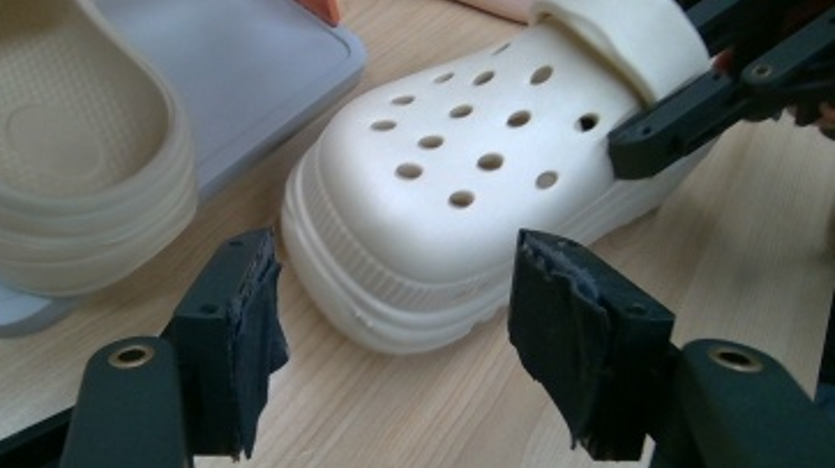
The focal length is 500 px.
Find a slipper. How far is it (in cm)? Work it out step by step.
Location: (455, 160)
Edge pixels: (305, 287), (692, 28)
Size in the image = sqrt((692 - 305)**2 + (287 - 28)**2) = 466 px
Physical size ~ 16.1 cm
Depth = focal length * physical size / size in the image = 500 * 16.1 / 466 = 17.3 cm
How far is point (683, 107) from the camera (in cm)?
16.4
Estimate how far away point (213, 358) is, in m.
0.074
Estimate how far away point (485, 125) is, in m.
0.180
